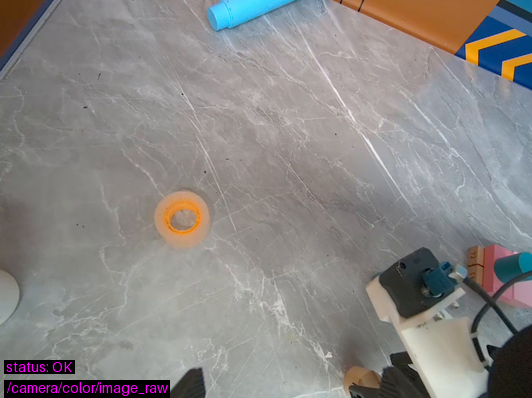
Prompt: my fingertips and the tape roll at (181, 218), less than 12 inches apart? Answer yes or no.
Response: Yes.

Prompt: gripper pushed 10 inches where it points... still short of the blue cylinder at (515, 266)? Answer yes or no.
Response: No.

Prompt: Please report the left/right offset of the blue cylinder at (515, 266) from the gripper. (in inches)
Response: Right by 10.0 inches.

